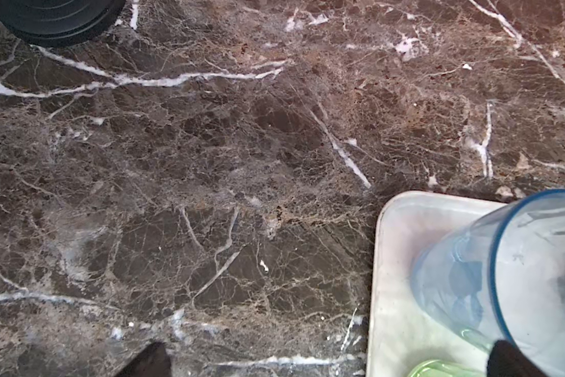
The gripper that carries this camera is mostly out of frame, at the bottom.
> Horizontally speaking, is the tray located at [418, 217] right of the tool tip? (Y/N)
Y
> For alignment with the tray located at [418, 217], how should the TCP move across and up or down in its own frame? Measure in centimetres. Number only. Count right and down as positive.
[7.8, 8.2]
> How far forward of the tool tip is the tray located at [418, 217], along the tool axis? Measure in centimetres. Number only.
18.0
